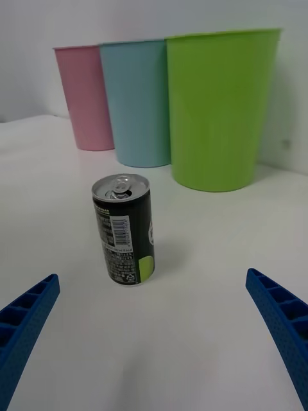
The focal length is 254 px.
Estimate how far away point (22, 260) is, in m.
0.301
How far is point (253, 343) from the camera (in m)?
0.203
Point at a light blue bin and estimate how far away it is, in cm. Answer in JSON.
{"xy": [137, 102], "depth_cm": 44.9}
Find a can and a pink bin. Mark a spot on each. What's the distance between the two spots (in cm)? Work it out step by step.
Can: pixel (125, 229), depth ≈ 22.3 cm
Pink bin: pixel (85, 98), depth ≈ 55.3 cm
Gap across the image ≈ 28.7 cm
Depth gap = 55.3 - 22.3 = 33.0 cm
Total distance = √(gap across the image² + depth gap²) = √(28.7² + 33.0²) = 43.7 cm
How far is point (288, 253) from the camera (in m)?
0.289
